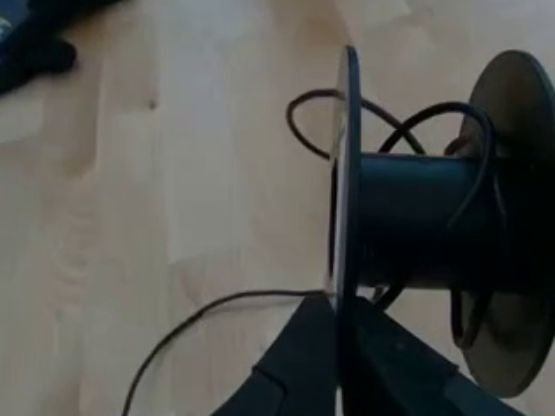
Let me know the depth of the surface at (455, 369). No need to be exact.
74 mm

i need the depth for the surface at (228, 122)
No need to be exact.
340 mm

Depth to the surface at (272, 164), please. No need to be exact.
310 mm

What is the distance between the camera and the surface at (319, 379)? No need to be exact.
70 mm

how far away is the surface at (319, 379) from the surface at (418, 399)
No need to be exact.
12 mm

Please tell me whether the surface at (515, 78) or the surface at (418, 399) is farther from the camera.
the surface at (515, 78)

